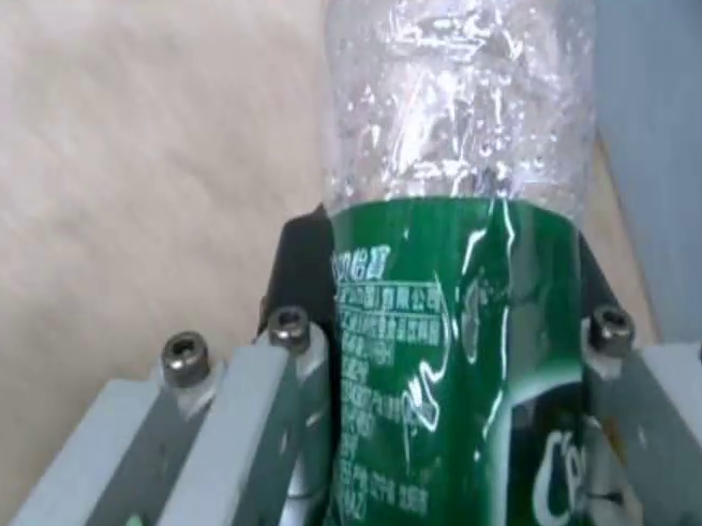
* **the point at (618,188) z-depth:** 39.4 centimeters.
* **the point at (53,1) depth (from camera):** 52.9 centimeters.
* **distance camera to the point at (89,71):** 48.6 centimeters.
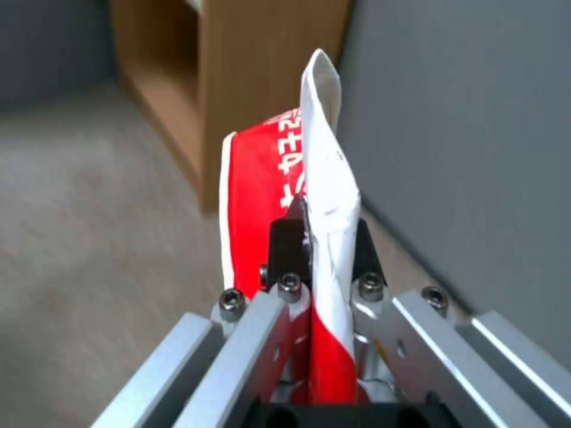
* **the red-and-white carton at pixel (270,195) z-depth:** 15.1 centimeters.
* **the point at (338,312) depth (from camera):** 9.2 centimeters.
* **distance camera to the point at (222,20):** 36.3 centimeters.
